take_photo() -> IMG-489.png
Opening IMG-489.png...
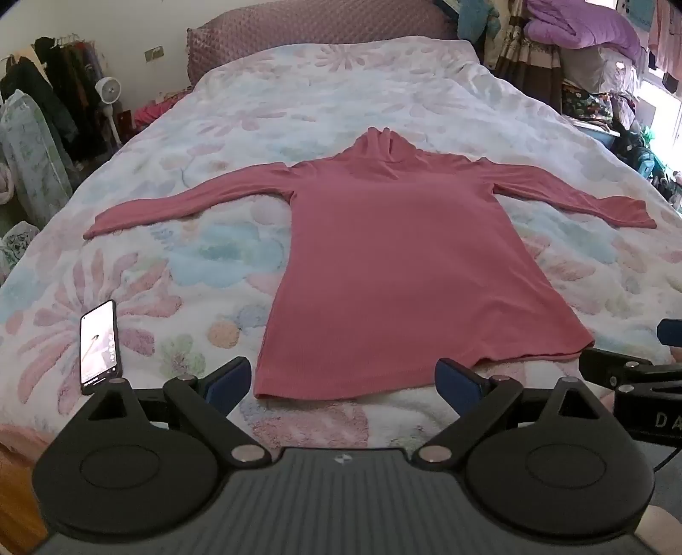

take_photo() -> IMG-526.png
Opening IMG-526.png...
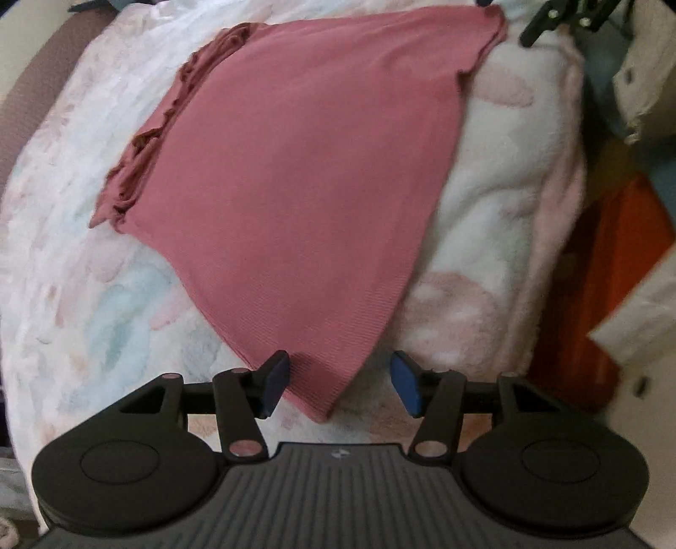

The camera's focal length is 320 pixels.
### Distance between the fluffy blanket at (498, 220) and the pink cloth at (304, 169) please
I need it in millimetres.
127 mm.

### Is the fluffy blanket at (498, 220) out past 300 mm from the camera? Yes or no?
No.

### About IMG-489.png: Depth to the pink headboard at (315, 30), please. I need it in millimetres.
1583 mm.

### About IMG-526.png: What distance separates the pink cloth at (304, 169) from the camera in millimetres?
202 mm.

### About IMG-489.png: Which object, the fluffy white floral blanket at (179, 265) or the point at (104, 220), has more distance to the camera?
The point at (104, 220).

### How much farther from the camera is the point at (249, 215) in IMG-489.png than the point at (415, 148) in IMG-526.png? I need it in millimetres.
341 mm.

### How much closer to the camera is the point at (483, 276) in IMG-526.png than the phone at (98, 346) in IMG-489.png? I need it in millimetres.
194 mm.

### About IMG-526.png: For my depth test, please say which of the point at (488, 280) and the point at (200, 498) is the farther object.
The point at (488, 280).

